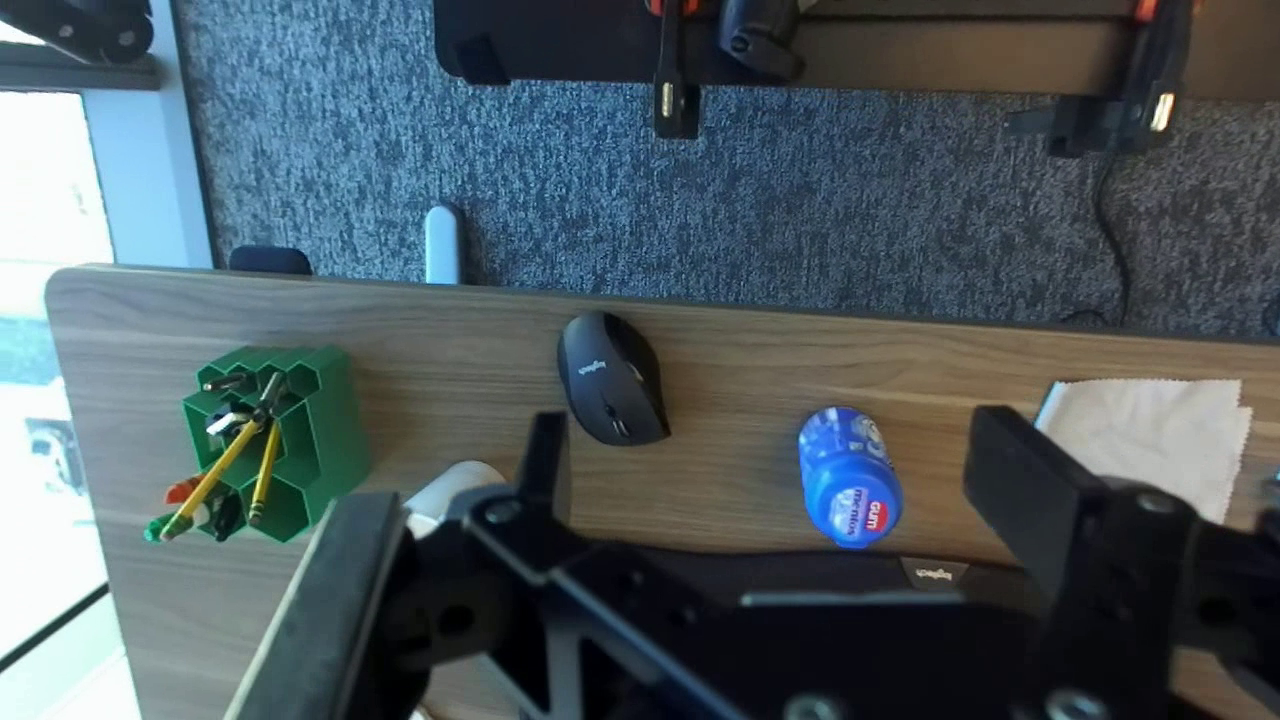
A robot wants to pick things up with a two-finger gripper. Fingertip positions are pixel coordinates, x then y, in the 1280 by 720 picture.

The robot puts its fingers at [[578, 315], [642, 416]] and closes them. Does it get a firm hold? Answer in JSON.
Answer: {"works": false, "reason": "finger_hits_object"}

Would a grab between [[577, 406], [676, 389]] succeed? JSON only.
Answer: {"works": true}

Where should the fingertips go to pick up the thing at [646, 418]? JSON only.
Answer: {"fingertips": [[570, 410], [663, 337]]}

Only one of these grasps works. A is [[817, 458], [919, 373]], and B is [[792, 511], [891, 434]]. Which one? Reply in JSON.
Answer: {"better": "B", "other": "finger_hits_object"}

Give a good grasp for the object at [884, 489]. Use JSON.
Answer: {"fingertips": [[787, 492], [914, 472]]}

